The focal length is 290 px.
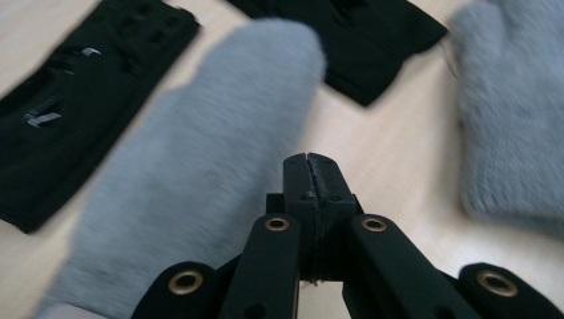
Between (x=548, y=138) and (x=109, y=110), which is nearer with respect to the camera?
(x=548, y=138)

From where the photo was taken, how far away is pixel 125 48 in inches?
8.13

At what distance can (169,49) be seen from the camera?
0.683 feet

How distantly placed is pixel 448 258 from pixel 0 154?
25.5cm

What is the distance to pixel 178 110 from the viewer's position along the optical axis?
150 millimetres

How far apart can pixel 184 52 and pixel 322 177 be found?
0.581 feet

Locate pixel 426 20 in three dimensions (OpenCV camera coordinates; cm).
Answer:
(10.3, -9.9, 20.4)

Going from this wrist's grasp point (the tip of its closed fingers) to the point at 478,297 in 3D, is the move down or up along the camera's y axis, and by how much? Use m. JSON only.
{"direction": "down", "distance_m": 0.018}

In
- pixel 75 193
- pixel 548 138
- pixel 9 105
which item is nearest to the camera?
pixel 548 138

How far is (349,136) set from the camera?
0.587 ft

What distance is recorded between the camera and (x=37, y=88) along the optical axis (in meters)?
0.195

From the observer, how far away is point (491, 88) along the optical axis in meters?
0.167

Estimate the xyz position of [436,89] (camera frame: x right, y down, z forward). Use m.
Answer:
(0.103, -0.047, 0.191)

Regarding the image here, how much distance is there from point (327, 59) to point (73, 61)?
18.0cm

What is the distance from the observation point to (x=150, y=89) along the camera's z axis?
19.8 cm

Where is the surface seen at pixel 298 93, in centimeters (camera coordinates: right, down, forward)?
(0.9, -3.6, 15.8)

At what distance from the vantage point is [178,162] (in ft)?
0.449

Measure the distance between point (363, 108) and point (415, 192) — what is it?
6.2cm

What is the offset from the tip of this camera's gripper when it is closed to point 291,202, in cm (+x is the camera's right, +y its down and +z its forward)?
(-0.7, 0.4, -3.4)

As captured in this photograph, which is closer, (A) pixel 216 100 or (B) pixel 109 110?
(A) pixel 216 100

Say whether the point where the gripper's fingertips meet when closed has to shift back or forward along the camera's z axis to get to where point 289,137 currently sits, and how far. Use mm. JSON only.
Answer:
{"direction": "forward", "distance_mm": 40}

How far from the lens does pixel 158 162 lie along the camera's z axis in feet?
0.459

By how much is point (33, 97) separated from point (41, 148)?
0.153 ft

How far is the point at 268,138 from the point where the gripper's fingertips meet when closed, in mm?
39

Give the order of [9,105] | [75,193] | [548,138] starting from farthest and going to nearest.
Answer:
[9,105], [75,193], [548,138]

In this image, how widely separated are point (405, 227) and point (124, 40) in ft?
0.743

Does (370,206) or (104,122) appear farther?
(104,122)
